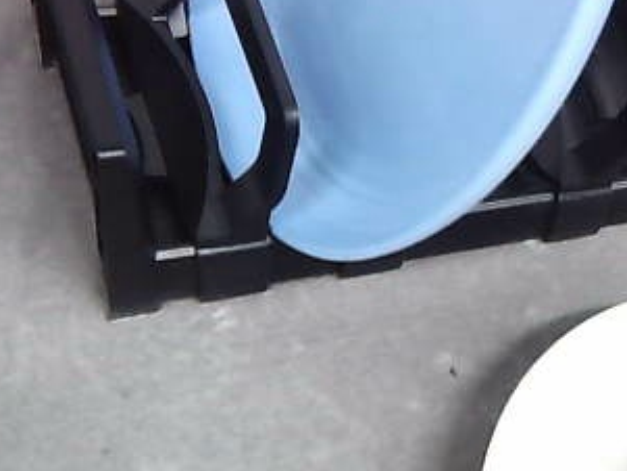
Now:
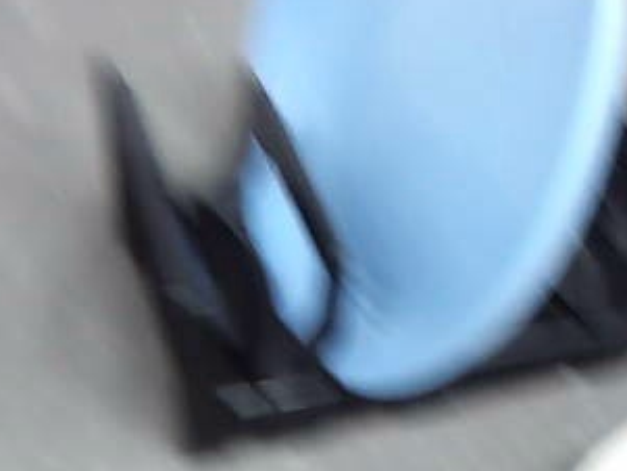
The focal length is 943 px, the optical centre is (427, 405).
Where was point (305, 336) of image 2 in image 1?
[245, 179]
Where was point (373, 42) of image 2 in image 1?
out of view
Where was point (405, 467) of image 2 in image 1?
[341, 330]
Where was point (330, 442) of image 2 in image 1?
[262, 297]
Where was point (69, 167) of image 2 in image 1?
out of view
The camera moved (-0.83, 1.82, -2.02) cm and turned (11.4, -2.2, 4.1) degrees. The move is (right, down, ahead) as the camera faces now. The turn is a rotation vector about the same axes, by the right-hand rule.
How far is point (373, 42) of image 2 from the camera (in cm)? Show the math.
In image 1: out of view, so can't triangulate
Depth ≈ 37.1 cm
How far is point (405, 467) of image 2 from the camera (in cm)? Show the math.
In image 1: (341, 330)
Lens distortion: small
With the camera's turn undone = (341, 330) rotated by (-11.4, 2.2, -4.1) degrees = (379, 523)
Parallax in y = 523 − 467 = 56 px
Pixels from centre = 523 − 405 = 118 px
Depth = (focal length × move down − pixels from centre × move ahead) / parallax = (943 × 1.82 − 118 × (-2.02)) / 56 = (1716.26 − (-238.36)) / 56 = 1954.62 / 56 = 34.9 cm
